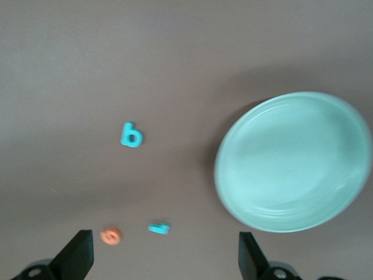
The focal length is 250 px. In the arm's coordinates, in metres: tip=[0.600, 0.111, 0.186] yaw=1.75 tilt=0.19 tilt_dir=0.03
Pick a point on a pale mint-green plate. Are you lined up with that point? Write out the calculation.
Pale mint-green plate: at (294, 162)
Going straight down, the gripper lands at: (178, 149)
Error right in the picture: about 0.160 m
Error up in the picture: about -0.021 m
Picture right, in the arm's axes = (cos(yaw), sin(yaw)) = (cos(1.75), sin(1.75)) = (-0.178, 0.984)
Picture up, in the arm's axes = (-sin(yaw), cos(yaw)) = (-0.984, -0.178)
Move = error right * picture right + error up * picture up = 0.160 * (-0.178, 0.984) + (-0.021) * (-0.984, -0.178) = (-0.008, 0.161) m
Target = tip + move = (0.600, 0.111) + (-0.008, 0.161) = (0.592, 0.272) m
Length of the move = sqrt((-0.008)^2 + 0.161^2) = 0.161 m
Lined up (within 0.02 m)? 0.161 >= 0.02, so no
